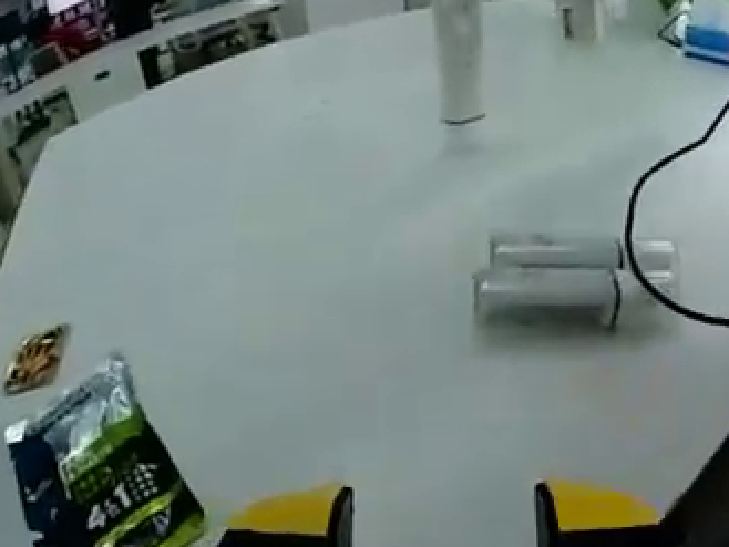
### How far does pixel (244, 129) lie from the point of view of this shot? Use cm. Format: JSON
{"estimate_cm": 58.4}

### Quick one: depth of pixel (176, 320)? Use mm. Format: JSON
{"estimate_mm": 311}

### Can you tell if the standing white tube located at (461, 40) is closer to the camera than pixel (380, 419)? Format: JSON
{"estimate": false}

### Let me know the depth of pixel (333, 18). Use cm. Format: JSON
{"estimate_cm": 270.5}

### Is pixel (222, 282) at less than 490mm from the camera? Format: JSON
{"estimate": true}

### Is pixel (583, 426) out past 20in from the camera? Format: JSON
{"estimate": false}

